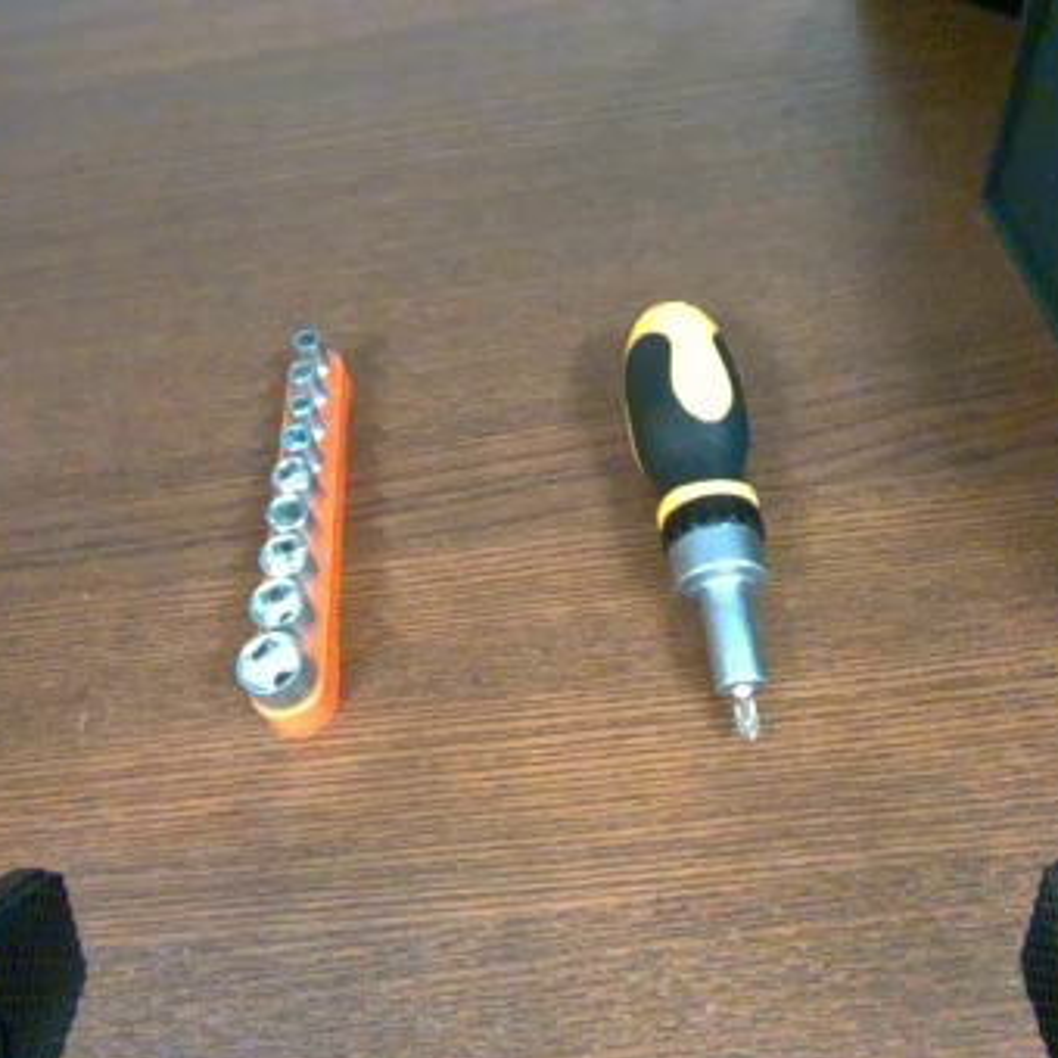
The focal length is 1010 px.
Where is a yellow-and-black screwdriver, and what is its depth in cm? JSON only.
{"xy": [686, 390], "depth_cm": 24.8}
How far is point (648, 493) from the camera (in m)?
0.27
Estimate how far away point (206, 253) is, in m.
0.35
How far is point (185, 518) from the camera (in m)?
0.28
